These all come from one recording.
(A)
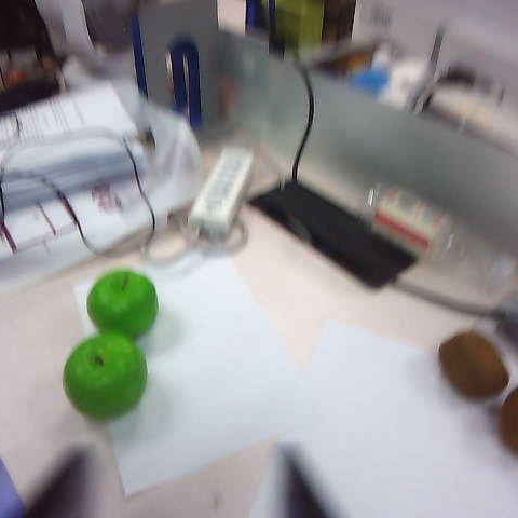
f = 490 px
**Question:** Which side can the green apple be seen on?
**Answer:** left

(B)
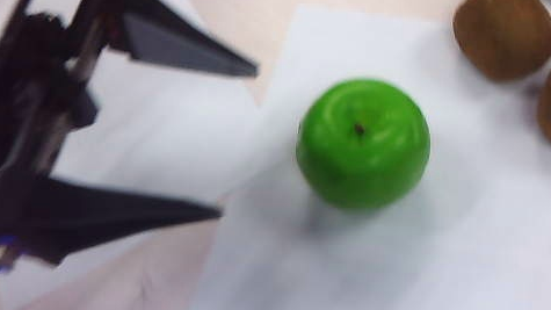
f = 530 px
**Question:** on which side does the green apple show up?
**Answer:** right

